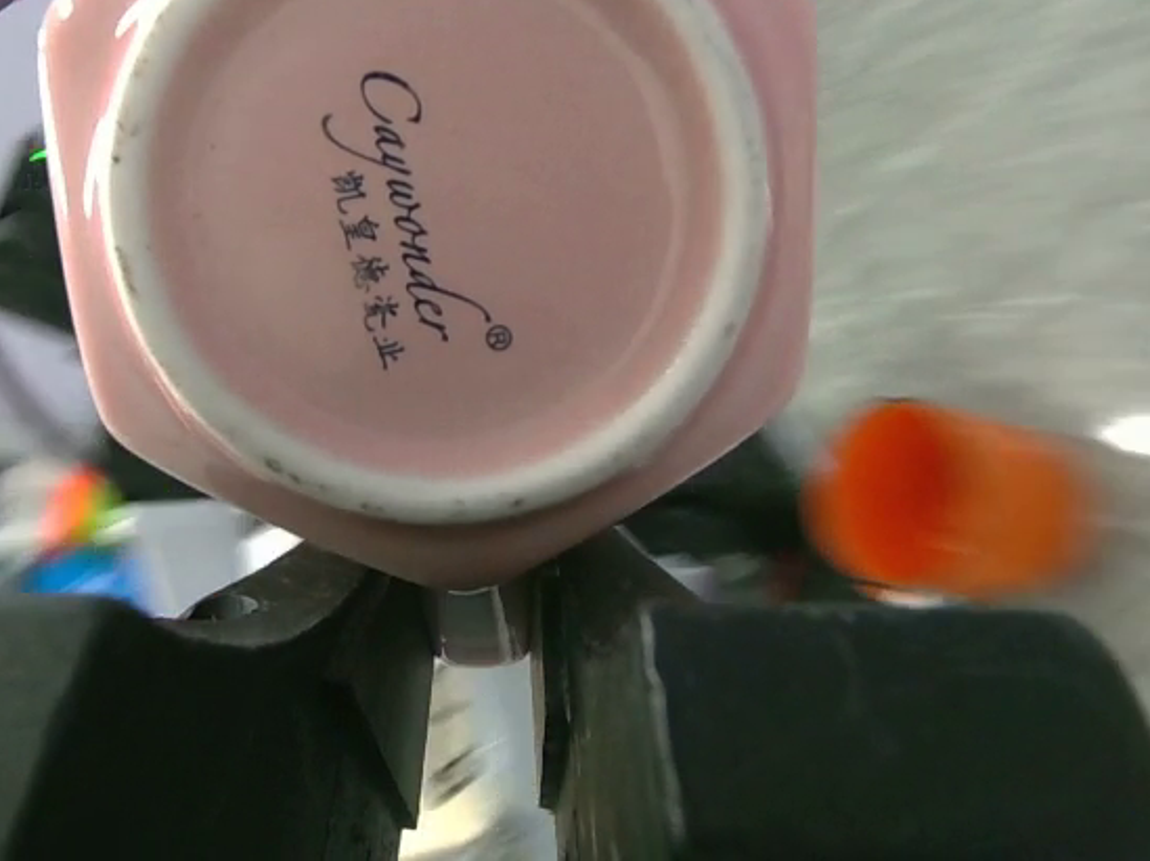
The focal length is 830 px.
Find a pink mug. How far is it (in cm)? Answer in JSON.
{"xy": [430, 147], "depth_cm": 5.9}
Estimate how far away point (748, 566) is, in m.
0.53
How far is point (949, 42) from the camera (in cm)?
49.9
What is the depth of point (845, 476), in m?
0.41
